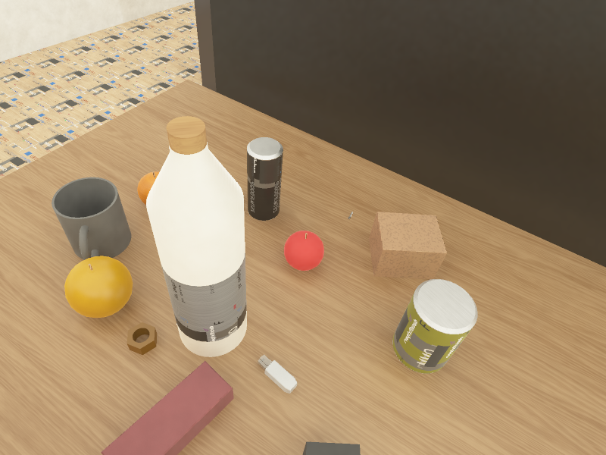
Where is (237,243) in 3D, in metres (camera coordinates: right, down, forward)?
(-0.063, 0.015, 0.410)

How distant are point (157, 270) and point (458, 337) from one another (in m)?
0.415

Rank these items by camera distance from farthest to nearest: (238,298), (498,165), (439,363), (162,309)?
(498,165), (162,309), (439,363), (238,298)

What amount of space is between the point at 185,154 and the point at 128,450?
1.005 ft

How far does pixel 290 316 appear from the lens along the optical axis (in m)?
0.583

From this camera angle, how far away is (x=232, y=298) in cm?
46.2

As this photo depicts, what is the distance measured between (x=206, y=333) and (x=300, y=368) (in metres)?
0.129

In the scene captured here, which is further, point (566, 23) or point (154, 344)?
point (566, 23)

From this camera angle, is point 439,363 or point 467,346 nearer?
point 439,363

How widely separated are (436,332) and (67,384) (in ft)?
1.412

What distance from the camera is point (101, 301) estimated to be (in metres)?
0.515

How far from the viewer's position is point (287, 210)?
722mm

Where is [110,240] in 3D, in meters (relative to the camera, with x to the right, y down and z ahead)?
(-0.273, 0.019, 0.603)

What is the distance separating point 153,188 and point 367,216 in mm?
430

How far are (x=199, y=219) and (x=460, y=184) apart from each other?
0.664 metres

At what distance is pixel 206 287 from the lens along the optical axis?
42.4 centimetres

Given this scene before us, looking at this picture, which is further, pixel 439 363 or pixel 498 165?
pixel 498 165

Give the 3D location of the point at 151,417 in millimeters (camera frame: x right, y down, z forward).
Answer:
(-160, 201, 449)

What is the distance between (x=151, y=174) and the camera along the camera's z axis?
0.673m

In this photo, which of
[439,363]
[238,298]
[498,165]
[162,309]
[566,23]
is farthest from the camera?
[498,165]

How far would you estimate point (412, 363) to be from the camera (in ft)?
1.741

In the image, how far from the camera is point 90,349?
1.732ft

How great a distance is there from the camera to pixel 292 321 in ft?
1.896
